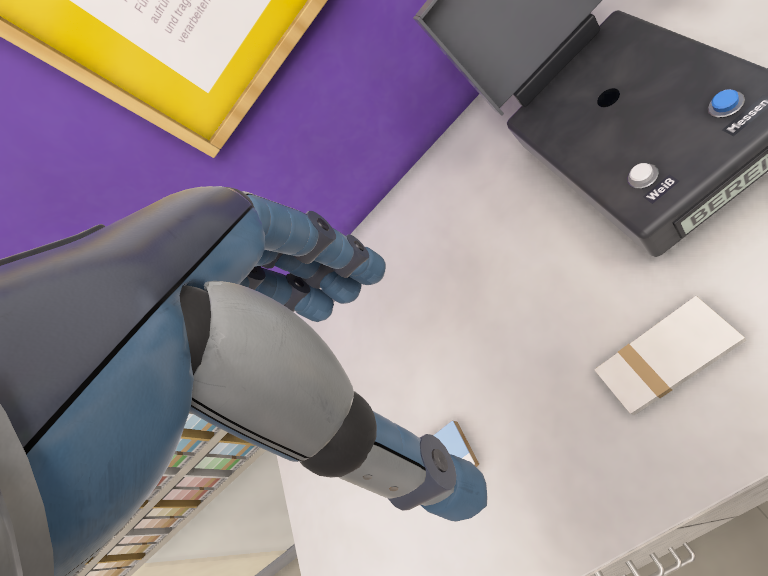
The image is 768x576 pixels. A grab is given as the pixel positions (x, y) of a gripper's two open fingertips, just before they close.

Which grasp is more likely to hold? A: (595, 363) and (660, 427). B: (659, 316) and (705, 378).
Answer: B

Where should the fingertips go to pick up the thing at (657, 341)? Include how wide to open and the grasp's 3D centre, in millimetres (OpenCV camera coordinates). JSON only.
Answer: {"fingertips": [[637, 328], [697, 389]], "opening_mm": 78, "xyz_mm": [278, 68, 442]}

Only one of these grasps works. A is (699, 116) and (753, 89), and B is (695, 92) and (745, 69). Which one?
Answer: A

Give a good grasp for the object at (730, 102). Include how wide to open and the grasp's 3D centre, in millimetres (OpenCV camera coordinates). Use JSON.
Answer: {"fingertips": [[700, 119], [754, 89]], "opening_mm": 44, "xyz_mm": [319, -170, 416]}

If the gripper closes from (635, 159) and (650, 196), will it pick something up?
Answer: Yes

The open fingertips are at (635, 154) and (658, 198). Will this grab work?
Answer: Yes

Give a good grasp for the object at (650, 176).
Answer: [[635, 161], [652, 193]]

